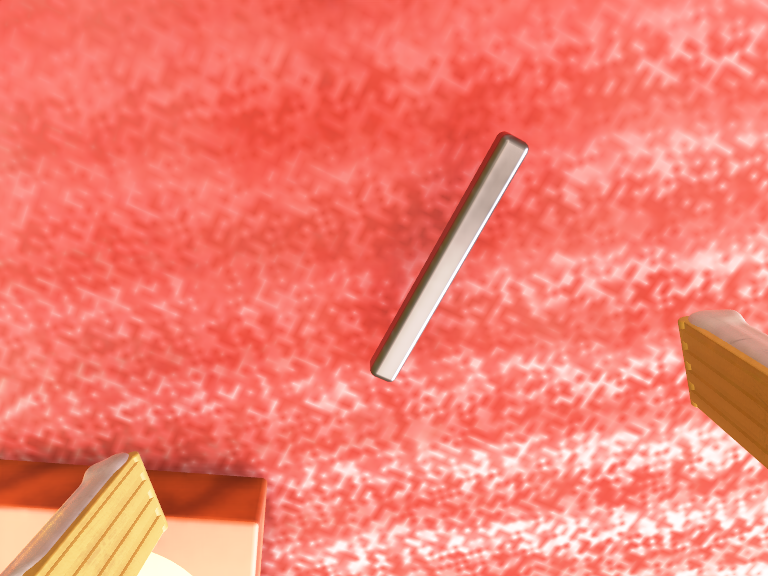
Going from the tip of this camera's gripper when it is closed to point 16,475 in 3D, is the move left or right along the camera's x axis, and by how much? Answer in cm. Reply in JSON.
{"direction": "left", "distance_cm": 12.5}

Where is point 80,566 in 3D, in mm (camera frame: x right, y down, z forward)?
(-66, 60, 137)

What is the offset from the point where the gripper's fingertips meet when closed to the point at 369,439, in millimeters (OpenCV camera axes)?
(-12, 15, 46)

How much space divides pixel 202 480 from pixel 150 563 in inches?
1.14

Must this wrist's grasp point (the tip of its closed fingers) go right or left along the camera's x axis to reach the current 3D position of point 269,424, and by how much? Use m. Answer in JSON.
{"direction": "left", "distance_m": 0.045}

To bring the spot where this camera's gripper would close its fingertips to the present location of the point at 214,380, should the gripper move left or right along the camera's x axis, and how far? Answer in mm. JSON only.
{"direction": "left", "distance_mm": 61}

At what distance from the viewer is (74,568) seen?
135 mm

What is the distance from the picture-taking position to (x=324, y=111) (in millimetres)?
174

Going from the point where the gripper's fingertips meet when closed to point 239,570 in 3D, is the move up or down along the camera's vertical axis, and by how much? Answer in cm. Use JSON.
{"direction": "down", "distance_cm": 5.5}

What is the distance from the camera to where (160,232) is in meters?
0.184

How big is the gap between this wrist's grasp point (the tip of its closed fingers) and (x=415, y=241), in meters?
0.055

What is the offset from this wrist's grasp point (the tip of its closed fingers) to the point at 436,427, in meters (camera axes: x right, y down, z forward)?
(0.011, 0.011, 0.045)

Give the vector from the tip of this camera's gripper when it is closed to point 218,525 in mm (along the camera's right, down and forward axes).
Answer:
(-58, 37, 29)

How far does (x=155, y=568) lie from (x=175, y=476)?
0.028 meters

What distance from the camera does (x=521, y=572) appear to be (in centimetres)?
24.0

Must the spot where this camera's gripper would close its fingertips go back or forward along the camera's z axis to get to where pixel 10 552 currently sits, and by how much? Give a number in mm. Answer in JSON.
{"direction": "forward", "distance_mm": 28}

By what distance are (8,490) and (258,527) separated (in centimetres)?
7.8

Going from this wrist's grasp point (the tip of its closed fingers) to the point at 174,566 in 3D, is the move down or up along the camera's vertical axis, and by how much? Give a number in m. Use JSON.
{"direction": "down", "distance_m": 0.052}

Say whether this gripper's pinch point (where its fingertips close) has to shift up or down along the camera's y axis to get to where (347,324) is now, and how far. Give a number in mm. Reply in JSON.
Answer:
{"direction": "up", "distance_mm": 25}

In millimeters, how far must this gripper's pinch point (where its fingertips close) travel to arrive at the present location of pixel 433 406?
43
